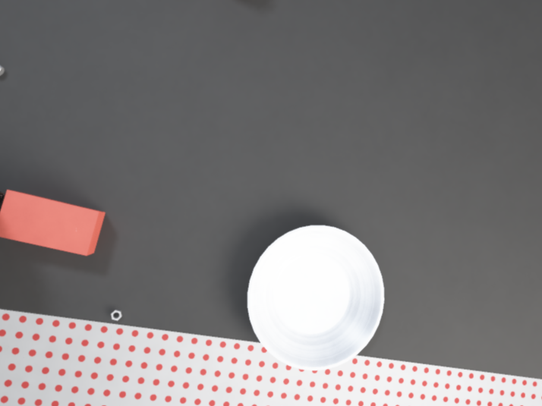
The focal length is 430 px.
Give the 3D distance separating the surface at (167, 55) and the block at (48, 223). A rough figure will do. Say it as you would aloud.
twenty-two centimetres
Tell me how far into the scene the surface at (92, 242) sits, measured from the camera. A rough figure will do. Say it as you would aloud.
forty-five centimetres
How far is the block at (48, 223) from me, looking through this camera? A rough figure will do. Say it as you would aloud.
forty-two centimetres
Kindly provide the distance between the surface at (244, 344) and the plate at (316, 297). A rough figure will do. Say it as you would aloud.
ninety-six centimetres
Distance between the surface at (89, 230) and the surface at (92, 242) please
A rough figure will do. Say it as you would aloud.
two centimetres
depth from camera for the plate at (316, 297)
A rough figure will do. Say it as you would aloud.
fifty-two centimetres
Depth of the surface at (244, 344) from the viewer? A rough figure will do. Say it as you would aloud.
one hundred forty centimetres
